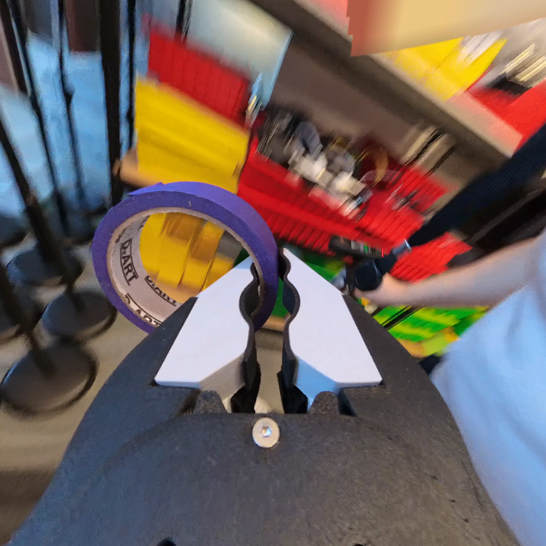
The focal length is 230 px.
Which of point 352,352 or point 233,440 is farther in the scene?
point 352,352

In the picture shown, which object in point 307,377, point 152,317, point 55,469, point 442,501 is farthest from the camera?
point 55,469

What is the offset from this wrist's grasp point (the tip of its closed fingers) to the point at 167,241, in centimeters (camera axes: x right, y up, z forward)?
(-43.9, 11.8, 79.8)

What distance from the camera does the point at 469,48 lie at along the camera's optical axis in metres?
0.493

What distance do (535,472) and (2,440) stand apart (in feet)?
3.814

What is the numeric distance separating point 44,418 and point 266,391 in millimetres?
791

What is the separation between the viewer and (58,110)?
157.3 cm

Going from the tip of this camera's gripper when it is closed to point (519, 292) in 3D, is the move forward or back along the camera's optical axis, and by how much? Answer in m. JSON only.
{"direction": "forward", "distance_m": 0.104}

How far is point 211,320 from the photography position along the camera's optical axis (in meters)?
0.084

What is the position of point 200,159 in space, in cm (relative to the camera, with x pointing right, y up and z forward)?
(-20.0, 31.4, 63.4)

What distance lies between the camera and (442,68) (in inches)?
20.09

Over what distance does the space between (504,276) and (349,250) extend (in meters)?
0.234

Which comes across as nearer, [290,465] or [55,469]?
[290,465]

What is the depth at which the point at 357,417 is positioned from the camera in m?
0.056

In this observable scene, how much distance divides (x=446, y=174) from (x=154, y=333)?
153.7 cm

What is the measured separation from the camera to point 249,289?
0.101 m

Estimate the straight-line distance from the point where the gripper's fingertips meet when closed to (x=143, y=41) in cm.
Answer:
128.9

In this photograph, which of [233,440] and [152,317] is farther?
[152,317]

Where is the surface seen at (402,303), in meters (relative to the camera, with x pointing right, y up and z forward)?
(0.263, -0.062, 0.464)

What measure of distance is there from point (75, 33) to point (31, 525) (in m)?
1.005

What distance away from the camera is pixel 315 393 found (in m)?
0.069

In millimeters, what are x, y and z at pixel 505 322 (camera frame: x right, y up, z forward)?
(187, -40, 184)

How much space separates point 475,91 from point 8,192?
194.3 centimetres

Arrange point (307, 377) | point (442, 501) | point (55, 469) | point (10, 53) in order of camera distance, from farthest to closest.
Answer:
point (55, 469)
point (10, 53)
point (307, 377)
point (442, 501)

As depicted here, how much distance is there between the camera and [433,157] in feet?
3.772

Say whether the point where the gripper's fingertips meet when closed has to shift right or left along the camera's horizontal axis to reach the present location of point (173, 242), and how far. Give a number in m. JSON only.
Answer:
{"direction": "left", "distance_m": 0.412}

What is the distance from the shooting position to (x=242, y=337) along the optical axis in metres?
0.078
